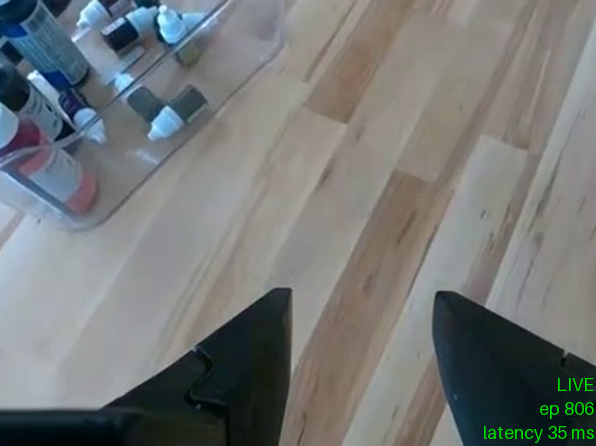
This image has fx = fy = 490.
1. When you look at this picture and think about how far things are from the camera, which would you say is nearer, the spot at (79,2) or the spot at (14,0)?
spot at (14,0)
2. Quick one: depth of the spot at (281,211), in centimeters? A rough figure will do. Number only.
33
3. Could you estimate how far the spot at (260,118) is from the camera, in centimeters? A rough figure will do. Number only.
37
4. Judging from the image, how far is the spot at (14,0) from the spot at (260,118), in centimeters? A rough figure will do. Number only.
17
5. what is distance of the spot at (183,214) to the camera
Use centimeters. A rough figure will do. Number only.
34
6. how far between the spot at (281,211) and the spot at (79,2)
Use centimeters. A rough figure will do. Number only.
27
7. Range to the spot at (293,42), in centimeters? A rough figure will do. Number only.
39
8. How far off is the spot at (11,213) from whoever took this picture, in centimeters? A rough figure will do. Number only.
36
